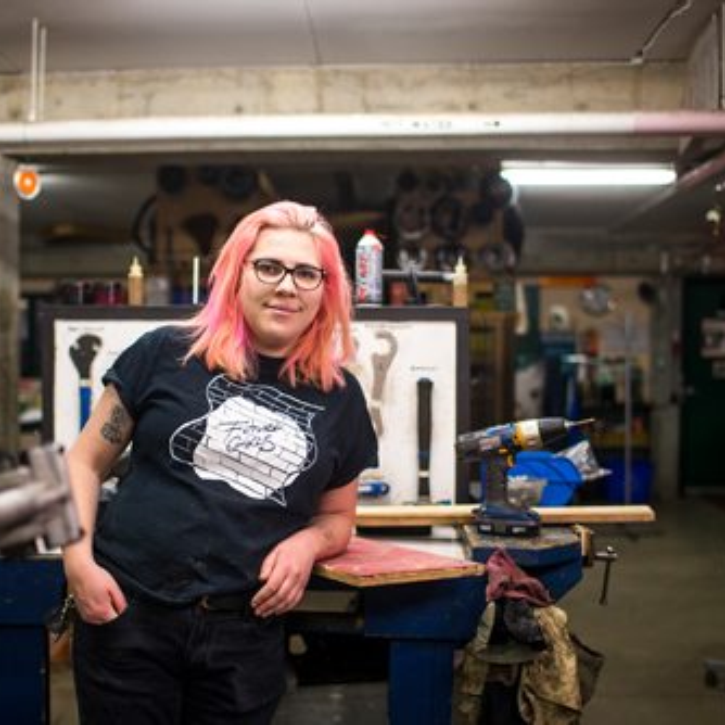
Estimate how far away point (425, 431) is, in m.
2.621
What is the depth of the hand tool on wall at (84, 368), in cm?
274.6
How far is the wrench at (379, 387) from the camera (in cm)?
263.3
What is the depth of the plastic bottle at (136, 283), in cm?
286.5
